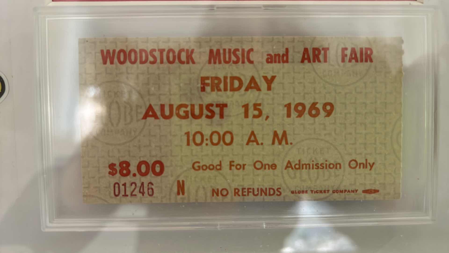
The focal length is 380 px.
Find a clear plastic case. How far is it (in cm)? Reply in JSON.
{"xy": [227, 23], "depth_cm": 11.8}
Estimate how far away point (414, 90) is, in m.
0.121
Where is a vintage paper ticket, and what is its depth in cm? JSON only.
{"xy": [240, 118], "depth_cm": 11.8}
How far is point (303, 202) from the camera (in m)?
0.121
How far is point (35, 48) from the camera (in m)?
0.118
